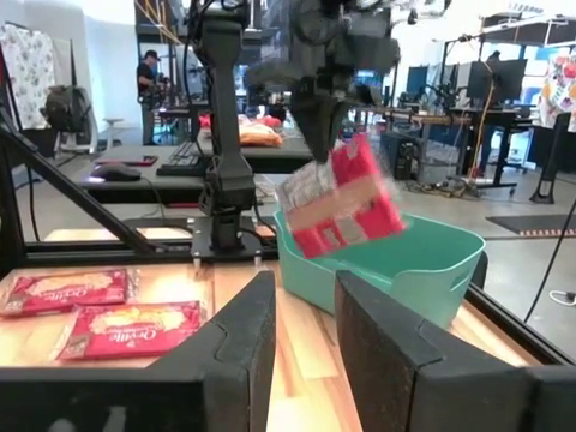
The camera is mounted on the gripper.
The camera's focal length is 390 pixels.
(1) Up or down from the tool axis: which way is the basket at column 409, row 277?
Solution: Down.
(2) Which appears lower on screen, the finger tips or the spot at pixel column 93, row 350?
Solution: The spot at pixel column 93, row 350.
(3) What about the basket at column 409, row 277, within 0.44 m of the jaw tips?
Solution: Yes.
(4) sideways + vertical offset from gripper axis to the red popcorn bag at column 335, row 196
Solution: 0.057 m to the right, then 0.068 m down.
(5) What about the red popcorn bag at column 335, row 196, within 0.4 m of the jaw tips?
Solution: Yes.
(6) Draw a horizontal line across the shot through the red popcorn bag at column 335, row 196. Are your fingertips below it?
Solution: Yes.
